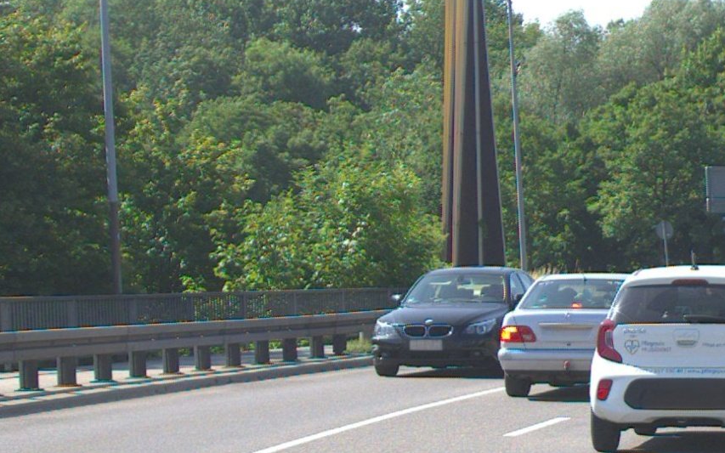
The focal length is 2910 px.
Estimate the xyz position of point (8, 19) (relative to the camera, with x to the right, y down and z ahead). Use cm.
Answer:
(-582, -339, 4839)

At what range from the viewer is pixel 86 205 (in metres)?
44.3

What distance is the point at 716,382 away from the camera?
2211 centimetres

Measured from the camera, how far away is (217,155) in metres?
58.6

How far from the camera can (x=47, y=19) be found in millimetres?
47491

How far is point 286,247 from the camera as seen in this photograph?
54.1 metres

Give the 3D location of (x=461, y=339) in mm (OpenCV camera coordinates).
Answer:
(1329, 1504, 39064)

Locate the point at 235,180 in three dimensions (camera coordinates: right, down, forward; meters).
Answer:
(-2.59, -0.93, 59.48)

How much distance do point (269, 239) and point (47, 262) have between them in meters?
13.9

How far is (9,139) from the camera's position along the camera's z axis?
43.2 m

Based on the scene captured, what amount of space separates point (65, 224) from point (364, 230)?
1279 cm

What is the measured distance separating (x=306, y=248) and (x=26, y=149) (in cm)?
1226

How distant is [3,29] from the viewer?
48.7m

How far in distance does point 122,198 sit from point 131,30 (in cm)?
382

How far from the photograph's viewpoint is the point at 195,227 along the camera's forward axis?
189ft

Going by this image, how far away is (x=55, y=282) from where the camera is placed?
152 ft
